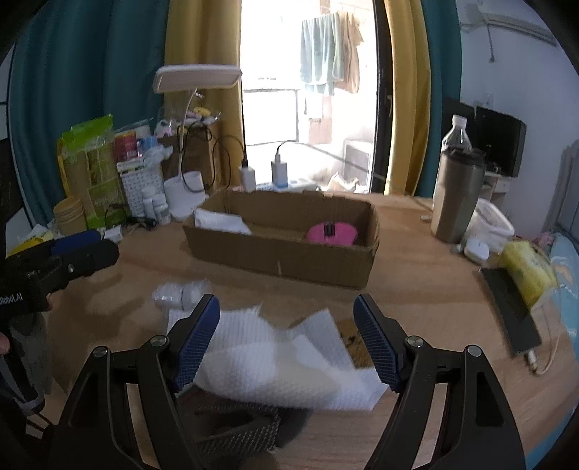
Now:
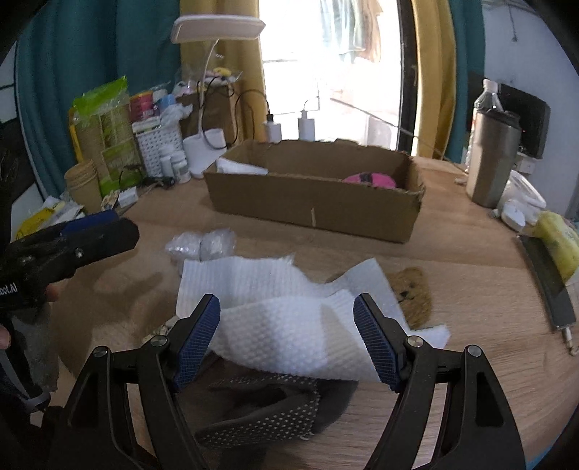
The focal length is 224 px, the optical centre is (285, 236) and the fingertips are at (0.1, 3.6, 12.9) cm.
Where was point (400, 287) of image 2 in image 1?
[350, 332]
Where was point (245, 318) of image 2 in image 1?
[219, 360]
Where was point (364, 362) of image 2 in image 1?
[318, 394]
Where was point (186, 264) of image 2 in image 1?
[171, 313]
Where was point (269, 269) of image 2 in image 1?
[238, 321]
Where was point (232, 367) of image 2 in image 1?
[212, 397]
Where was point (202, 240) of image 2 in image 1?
[183, 289]
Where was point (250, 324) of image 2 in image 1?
[224, 364]
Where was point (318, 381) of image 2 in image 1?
[278, 409]
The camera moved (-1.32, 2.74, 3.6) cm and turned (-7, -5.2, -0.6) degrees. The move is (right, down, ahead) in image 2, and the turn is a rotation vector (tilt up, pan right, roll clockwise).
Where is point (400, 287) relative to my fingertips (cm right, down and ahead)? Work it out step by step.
In image 1: (350, 332)
Lens distortion: too large to triangulate
Depth by eye: about 15.1 cm
Right of the camera: about 8.7 cm
Down from the camera: about 3.9 cm
Offset = (right, down, depth) - fingertips = (8.7, 3.9, 15.1) - (0.1, 3.6, 12.9) = (8.6, 0.3, 2.2) cm
Is that point where the fingertips would close? no
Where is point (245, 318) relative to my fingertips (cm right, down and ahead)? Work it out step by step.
In image 1: (219, 360)
Lens distortion: too large to triangulate
Depth by eye: about 12.4 cm
Right of the camera: about -2.4 cm
Down from the camera: about 4.8 cm
Offset = (right, down, depth) - fingertips = (-2.4, 4.8, 12.4) - (0.1, 3.6, 12.9) = (-2.5, 1.2, -0.5) cm
Is that point where the fingertips would close? maybe
